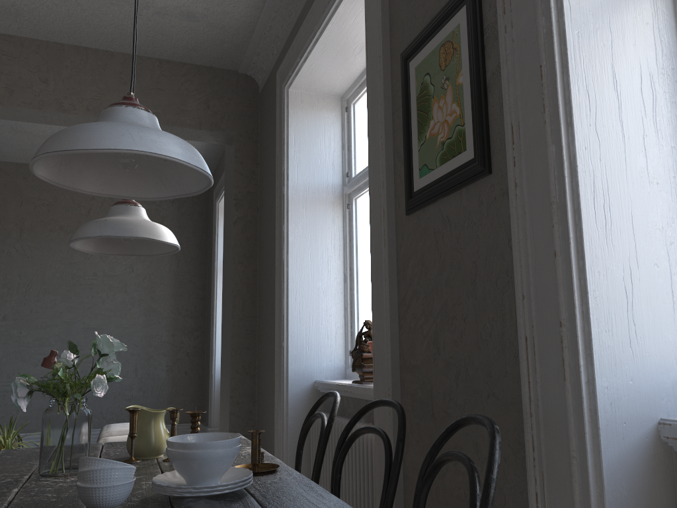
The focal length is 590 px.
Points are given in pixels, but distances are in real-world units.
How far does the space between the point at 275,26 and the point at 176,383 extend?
4.59 metres

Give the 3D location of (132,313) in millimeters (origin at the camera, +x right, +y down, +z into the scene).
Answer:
(-2730, 699, 6913)

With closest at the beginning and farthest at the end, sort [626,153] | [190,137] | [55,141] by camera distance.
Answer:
[55,141] < [626,153] < [190,137]

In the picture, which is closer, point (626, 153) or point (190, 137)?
point (626, 153)

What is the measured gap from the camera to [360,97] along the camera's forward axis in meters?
3.79

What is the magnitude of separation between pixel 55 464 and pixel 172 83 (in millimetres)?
3438

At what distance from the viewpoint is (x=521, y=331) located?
55.4 inches

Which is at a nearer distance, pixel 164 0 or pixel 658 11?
pixel 658 11

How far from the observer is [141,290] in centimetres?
699

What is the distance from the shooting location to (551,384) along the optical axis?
4.29 feet

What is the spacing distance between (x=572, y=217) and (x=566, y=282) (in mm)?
145

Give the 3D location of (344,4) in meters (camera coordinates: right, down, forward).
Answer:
(-0.09, -1.24, 2.90)

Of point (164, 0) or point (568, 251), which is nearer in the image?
point (568, 251)

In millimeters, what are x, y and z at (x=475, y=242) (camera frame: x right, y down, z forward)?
(320, -33, 1674)

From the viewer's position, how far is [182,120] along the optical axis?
444cm

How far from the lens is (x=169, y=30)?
407 cm

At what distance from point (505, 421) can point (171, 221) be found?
253 inches

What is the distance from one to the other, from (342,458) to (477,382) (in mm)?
548

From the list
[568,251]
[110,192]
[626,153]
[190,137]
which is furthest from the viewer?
[190,137]

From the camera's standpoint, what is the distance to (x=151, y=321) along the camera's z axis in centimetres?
698

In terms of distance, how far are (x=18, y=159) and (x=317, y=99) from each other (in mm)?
4528

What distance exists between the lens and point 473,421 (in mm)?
1337

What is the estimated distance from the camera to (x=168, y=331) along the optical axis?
7030 millimetres
